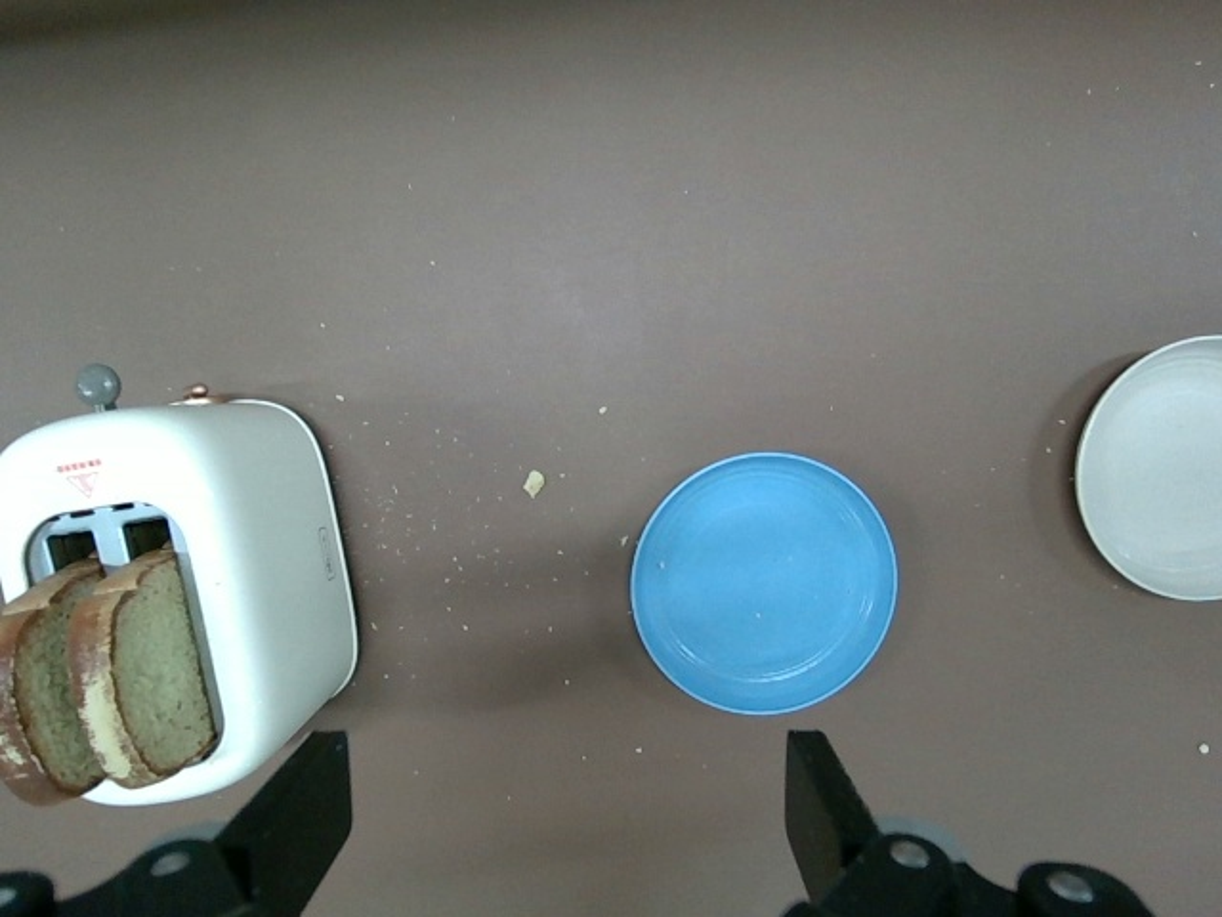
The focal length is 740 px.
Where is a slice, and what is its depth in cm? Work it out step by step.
Location: (134, 650)
Edges: (113, 574), (161, 778)
Size in pixels = √((161 − 113)² + (778 − 574)²) = 210 px
True size ≈ 10.3 cm
Depth = focal length × true size ÷ size in pixels = 740 × 10.3 ÷ 210 = 36.3 cm
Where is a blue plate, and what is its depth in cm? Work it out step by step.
Location: (766, 574)
Edges: (631, 583), (896, 583)
Size in pixels = 896 − 631 = 265 px
True size ≈ 19.8 cm
Depth = focal length × true size ÷ size in pixels = 740 × 19.8 ÷ 265 = 55.3 cm
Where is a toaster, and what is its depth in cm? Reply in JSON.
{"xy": [214, 476], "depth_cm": 40.5}
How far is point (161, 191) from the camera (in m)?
0.535
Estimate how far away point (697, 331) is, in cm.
55.2
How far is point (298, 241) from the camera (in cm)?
54.1
